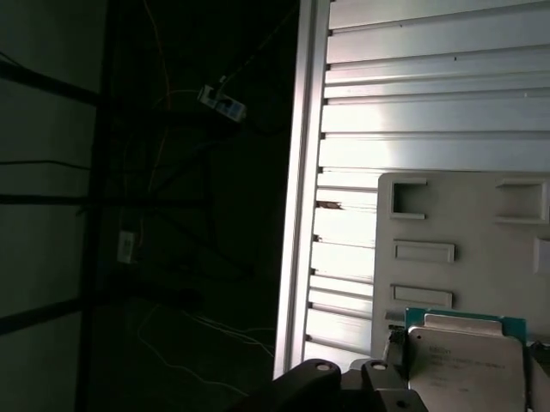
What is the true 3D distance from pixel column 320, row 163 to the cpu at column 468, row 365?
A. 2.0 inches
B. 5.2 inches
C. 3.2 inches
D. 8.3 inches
D.
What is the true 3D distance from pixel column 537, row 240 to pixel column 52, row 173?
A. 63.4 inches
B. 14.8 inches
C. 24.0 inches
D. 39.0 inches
A.
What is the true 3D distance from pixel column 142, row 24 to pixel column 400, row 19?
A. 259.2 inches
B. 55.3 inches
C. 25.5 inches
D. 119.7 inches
B.
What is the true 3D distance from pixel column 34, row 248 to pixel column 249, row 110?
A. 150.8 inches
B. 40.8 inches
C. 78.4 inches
B.
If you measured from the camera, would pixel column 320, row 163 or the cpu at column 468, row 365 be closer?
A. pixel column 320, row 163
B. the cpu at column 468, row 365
B.
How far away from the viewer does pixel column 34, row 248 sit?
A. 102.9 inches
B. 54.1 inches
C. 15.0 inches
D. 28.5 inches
B.
